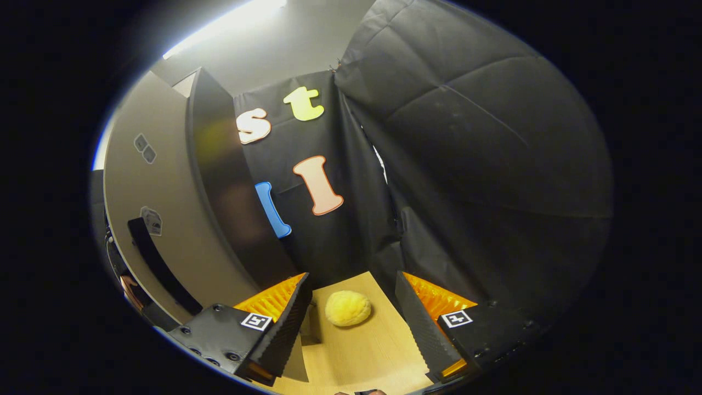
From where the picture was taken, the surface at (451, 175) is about 18.8 in away.
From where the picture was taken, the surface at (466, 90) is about 10.3 in away.
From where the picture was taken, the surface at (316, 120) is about 34.2 in away.
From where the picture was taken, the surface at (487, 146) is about 11.9 in away.
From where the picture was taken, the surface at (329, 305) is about 20.7 in away.
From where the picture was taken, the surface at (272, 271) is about 16.7 in away.
